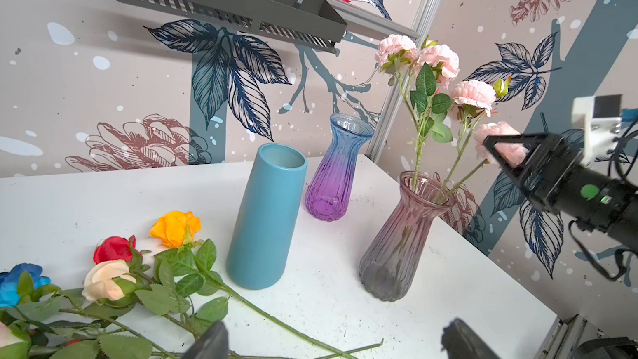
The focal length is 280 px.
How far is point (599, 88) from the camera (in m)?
0.588
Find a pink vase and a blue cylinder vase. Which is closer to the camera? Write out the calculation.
Pink vase: at (388, 264), depth: about 49.3 cm
Blue cylinder vase: at (275, 185), depth: about 37.7 cm
Compare the depths: 37.7 < 49.3
Closer to the camera: blue cylinder vase
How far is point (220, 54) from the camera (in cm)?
62.5
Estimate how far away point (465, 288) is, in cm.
61.7
